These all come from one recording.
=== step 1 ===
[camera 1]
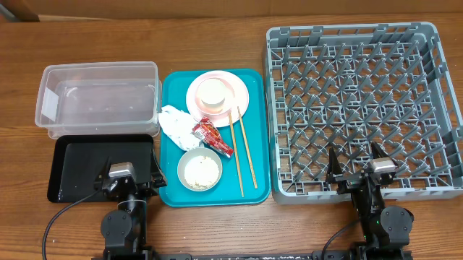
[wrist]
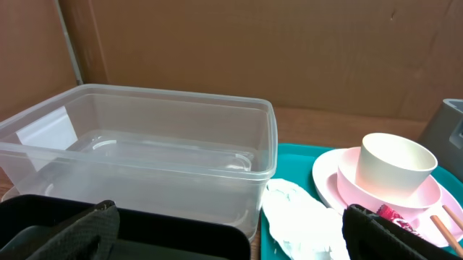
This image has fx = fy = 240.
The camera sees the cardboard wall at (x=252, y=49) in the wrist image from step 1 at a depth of 56 centimeters.
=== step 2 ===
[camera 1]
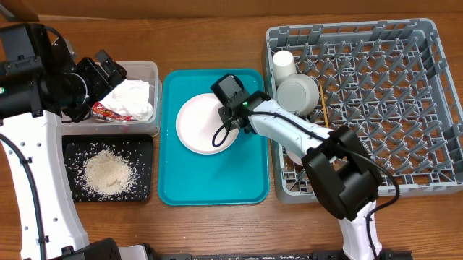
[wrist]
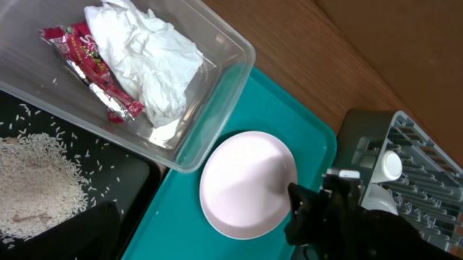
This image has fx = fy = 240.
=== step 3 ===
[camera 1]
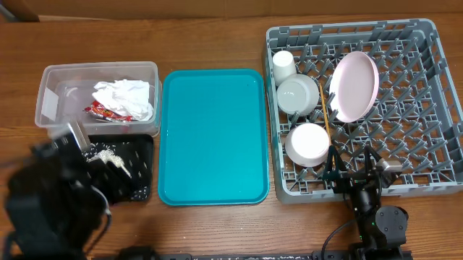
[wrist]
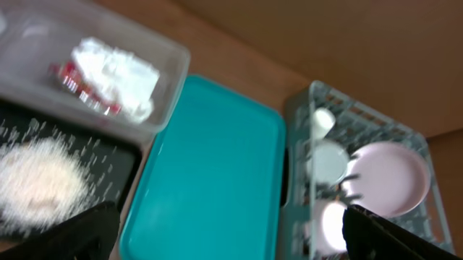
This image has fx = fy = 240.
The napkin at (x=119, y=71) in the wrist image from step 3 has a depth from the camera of 45 centimeters.
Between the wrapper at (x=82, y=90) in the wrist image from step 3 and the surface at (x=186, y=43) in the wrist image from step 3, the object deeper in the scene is the surface at (x=186, y=43) in the wrist image from step 3.
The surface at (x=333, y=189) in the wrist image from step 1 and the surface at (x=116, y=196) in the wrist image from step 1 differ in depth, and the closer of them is the surface at (x=116, y=196) in the wrist image from step 1.
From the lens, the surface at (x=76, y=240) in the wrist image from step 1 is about 7 centimeters away.
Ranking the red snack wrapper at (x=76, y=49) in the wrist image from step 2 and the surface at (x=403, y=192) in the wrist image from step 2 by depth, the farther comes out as the surface at (x=403, y=192) in the wrist image from step 2.
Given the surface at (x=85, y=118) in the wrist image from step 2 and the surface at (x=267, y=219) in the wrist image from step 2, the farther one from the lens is the surface at (x=267, y=219) in the wrist image from step 2.
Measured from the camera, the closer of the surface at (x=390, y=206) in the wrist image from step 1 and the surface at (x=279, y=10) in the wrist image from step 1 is the surface at (x=390, y=206) in the wrist image from step 1.
